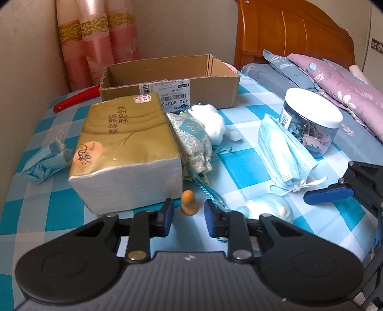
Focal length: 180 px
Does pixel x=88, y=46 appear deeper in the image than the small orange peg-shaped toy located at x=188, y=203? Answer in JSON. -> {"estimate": true}
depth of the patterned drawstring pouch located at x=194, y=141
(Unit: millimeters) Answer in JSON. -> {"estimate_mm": 180}
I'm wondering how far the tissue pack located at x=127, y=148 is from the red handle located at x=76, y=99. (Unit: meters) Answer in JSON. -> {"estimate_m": 0.319}
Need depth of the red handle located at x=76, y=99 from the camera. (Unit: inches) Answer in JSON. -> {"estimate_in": 13.3}
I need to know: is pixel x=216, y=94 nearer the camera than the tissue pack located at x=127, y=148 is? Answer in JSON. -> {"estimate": false}
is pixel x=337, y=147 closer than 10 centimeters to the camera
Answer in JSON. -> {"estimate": false}
